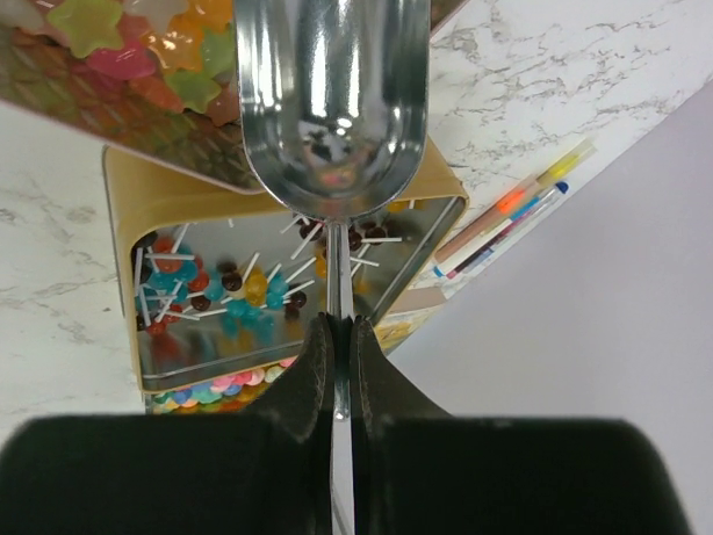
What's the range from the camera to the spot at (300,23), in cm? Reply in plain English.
The spot at (300,23) has a depth from the camera of 10.0cm.
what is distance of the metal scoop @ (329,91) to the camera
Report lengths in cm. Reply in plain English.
From the viewpoint of this photo, the metal scoop @ (329,91) is 10.9cm away.
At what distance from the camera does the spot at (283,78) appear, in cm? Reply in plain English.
The camera depth at the spot at (283,78) is 10.6cm.
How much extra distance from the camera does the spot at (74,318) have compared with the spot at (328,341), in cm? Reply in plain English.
Measured from the camera, the spot at (74,318) sits behind the spot at (328,341) by 17.8cm.
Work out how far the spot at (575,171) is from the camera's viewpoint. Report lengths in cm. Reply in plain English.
The camera sees the spot at (575,171) at a depth of 41.3cm.
